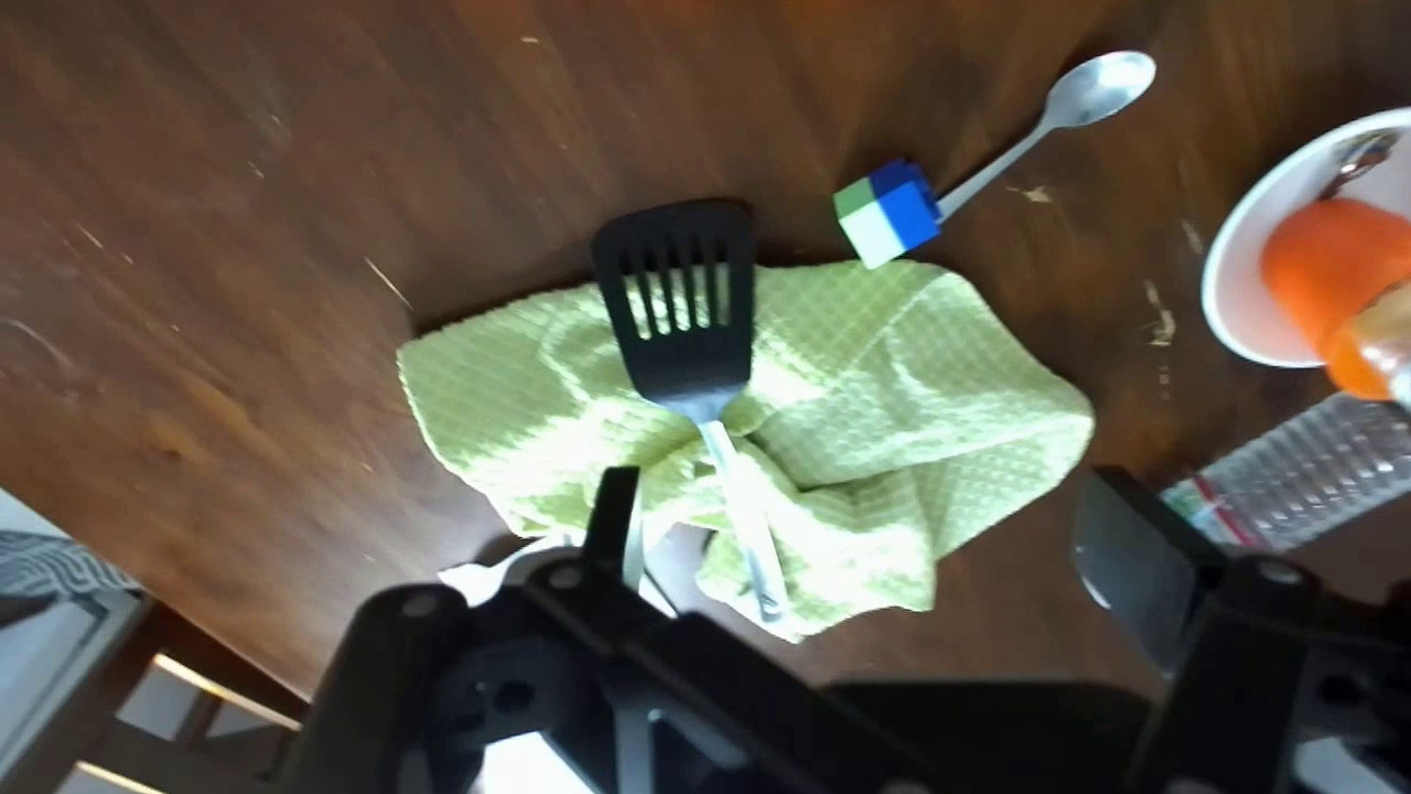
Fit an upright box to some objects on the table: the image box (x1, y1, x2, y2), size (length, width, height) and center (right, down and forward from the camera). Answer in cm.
- silver spoon: [937, 51, 1156, 219]; [10.8, 2.8, 1.9]; [15.7, -12.6, 38.7] cm
- silver spoon: [1318, 130, 1400, 201]; [3.2, 2.0, 1.7]; [31.2, -11.4, 39.1] cm
- blue toy block: [834, 160, 941, 268]; [4.3, 3.4, 3.4]; [9.0, -9.4, 40.3] cm

